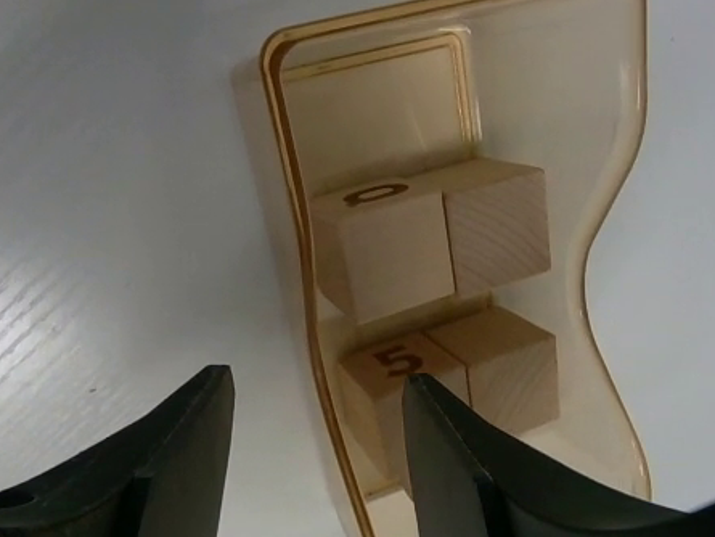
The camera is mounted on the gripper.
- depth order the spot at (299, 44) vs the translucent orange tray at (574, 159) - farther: translucent orange tray at (574, 159)
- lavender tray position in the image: not in the image
